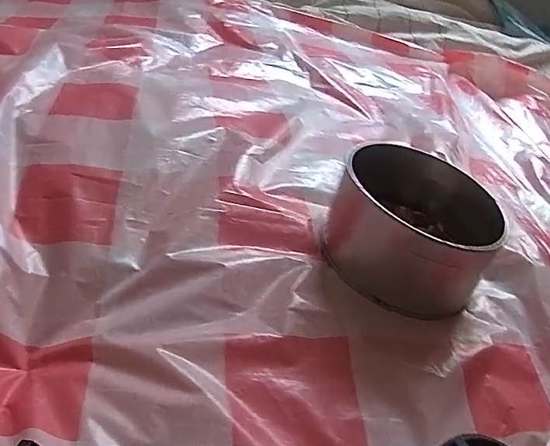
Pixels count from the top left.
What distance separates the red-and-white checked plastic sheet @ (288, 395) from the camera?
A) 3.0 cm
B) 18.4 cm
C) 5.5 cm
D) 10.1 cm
B

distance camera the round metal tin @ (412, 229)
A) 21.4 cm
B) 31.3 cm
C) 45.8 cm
A

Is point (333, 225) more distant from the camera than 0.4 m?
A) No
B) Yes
A

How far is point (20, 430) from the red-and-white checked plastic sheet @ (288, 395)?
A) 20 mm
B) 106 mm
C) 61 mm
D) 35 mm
B

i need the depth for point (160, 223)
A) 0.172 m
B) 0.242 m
B

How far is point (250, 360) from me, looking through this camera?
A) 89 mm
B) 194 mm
B

